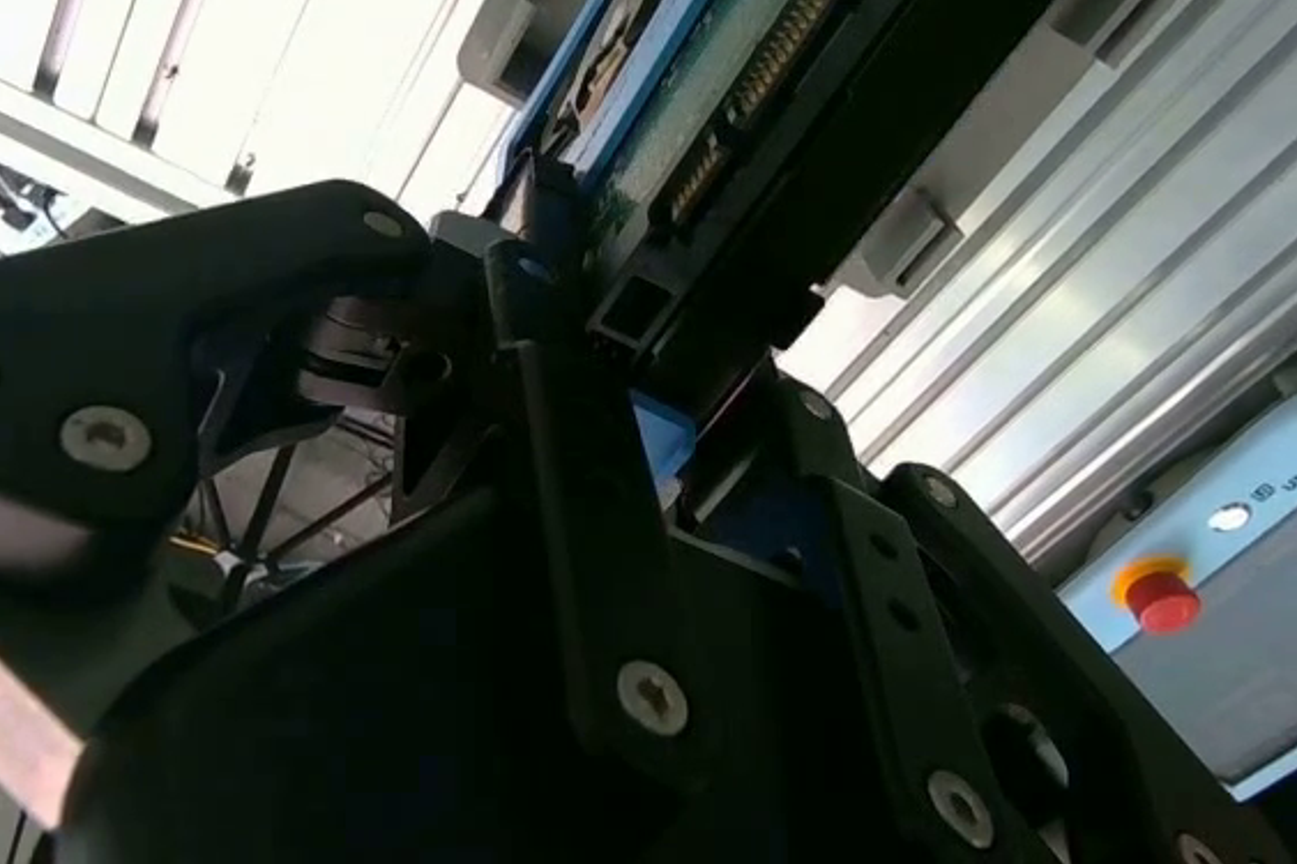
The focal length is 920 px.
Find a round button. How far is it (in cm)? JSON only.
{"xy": [1162, 602], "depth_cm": 42.3}
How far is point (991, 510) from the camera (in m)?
0.471
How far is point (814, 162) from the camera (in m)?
0.101
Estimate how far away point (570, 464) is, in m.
0.083
